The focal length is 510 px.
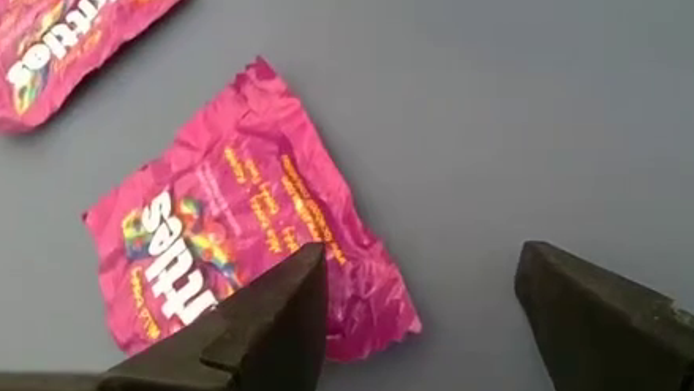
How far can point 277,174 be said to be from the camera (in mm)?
130

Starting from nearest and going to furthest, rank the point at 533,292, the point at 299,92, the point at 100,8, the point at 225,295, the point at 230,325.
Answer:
the point at 230,325 → the point at 533,292 → the point at 225,295 → the point at 299,92 → the point at 100,8

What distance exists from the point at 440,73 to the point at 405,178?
1.16 inches

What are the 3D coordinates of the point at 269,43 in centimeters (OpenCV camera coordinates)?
(-2.3, -4.5, 15.2)

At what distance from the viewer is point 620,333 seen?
6.9cm

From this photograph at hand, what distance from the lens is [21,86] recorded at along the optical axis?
0.178m

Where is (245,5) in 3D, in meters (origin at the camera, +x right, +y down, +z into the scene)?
(-0.031, -0.059, 0.160)

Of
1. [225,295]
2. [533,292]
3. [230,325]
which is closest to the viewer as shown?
[230,325]

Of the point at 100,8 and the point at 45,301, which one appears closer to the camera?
the point at 45,301

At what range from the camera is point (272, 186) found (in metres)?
0.129

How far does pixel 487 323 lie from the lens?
107mm

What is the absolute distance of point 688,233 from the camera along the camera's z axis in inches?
3.91

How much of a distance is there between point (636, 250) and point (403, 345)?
0.053 meters

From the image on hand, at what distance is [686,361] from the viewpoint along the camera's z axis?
0.058 meters

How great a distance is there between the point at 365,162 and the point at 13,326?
0.362ft

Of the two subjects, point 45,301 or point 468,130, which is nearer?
point 468,130

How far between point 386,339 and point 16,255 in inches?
4.66

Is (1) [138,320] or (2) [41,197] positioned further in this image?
(2) [41,197]

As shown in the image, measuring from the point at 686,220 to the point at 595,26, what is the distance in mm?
51

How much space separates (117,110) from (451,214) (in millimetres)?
111

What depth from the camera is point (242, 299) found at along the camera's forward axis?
0.254 feet

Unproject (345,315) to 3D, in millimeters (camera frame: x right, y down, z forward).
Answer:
(0, 26, 112)

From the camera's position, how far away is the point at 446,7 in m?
0.136
